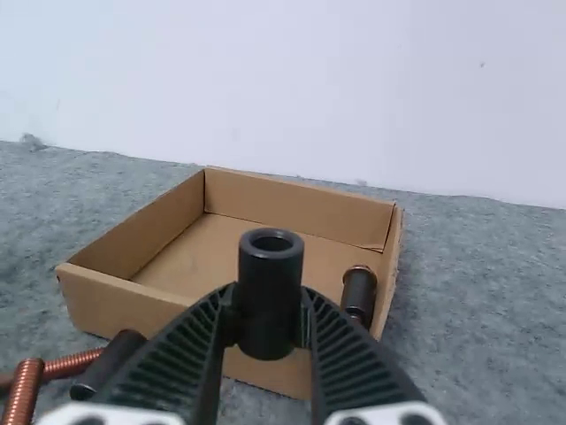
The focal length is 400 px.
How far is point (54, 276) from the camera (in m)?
0.251
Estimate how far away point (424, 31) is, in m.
0.356
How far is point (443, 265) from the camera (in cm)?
28.8
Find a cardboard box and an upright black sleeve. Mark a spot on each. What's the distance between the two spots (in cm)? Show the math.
Cardboard box: pixel (133, 234), depth ≈ 24.2 cm
Upright black sleeve: pixel (270, 266), depth ≈ 10.3 cm
Difference in the image plane ≈ 9.0 cm
Depth difference = 24.2 - 10.3 = 13.9 cm
Total distance = sqrt(difference in the image plane^2 + depth difference^2) = sqrt(9.0^2 + 13.9^2) = 16.6 cm
